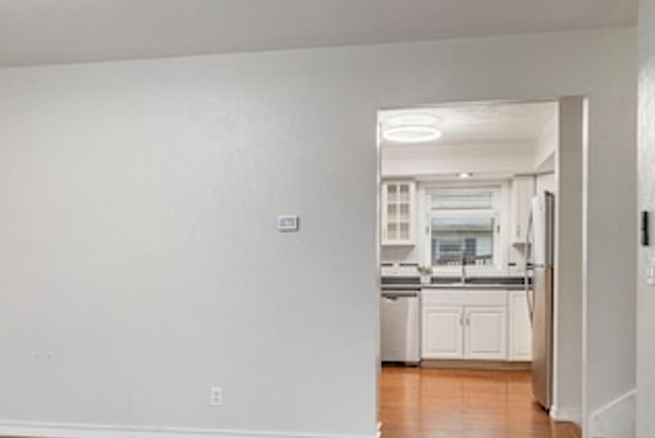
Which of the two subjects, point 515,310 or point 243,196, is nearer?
point 243,196

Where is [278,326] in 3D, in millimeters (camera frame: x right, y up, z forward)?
(-307, -694, 3696)

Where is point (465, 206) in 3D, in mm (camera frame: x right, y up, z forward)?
(1671, 118, 7199)

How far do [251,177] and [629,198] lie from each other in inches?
88.5

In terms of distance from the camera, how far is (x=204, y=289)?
12.5 ft

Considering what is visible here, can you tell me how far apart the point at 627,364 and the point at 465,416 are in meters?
1.41

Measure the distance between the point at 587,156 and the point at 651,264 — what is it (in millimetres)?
1317

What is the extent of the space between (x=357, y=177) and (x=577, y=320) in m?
1.84

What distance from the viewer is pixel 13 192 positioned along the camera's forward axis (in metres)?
4.08

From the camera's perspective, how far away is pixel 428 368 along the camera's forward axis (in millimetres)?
6543

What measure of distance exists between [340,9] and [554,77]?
1307mm

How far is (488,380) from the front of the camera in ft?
19.0

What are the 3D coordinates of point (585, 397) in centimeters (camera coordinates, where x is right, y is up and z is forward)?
(149, -103, 328)

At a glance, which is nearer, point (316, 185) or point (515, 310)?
point (316, 185)

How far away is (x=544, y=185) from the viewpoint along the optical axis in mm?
6588

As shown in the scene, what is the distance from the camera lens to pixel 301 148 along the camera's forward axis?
378 centimetres

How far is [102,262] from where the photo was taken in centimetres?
394

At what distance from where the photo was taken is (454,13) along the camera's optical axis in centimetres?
330

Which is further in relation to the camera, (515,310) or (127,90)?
(515,310)

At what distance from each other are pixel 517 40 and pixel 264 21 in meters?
1.47

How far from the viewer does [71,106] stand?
4071 millimetres
